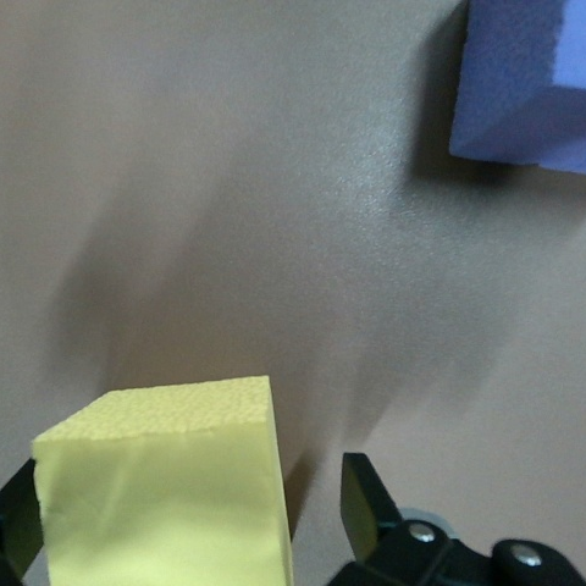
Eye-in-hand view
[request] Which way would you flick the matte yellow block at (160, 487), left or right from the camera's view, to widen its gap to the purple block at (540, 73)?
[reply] left
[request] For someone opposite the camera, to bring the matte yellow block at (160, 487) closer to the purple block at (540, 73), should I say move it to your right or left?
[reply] left
